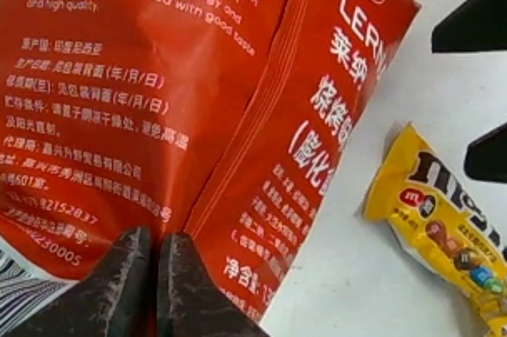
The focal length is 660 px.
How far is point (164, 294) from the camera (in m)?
0.10
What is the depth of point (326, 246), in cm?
32.6
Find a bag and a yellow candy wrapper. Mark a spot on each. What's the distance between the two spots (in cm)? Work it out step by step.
Bag: pixel (185, 25), depth ≈ 15.7 cm
Yellow candy wrapper: pixel (437, 224), depth ≈ 34.0 cm
Gap across the image ≈ 14.7 cm
Depth gap = 34.0 - 15.7 = 18.3 cm
Straight-line distance = sqrt(gap across the image^2 + depth gap^2) = sqrt(14.7^2 + 18.3^2) = 23.5 cm
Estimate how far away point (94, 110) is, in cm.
15.6
